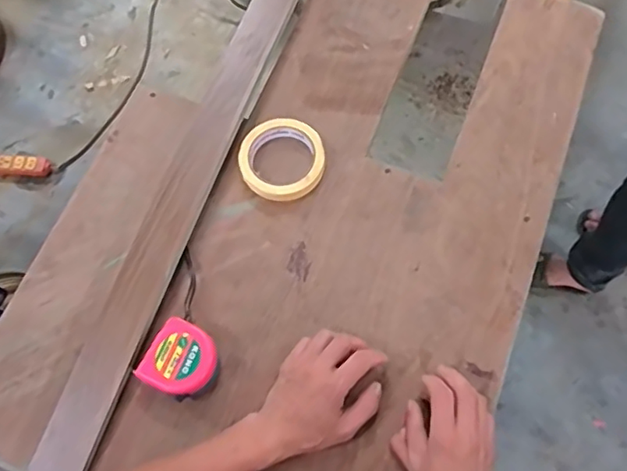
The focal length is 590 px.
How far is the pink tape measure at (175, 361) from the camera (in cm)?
62.7
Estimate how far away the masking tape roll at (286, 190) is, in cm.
72.1
